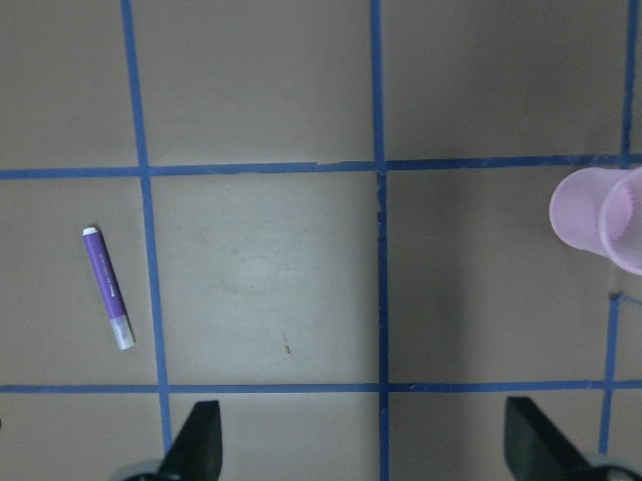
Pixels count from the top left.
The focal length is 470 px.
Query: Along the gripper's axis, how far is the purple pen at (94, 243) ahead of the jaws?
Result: 32.3cm
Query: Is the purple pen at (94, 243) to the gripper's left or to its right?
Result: left
